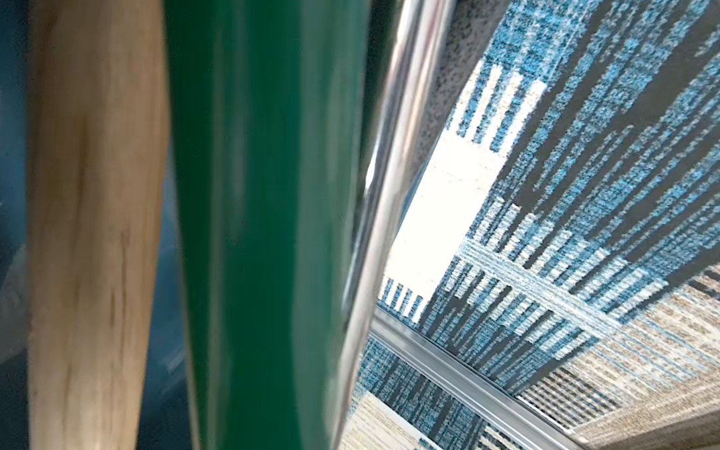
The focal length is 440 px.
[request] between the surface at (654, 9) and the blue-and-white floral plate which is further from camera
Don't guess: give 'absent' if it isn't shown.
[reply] absent
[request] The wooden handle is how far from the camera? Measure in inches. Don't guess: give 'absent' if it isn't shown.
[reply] 3 in
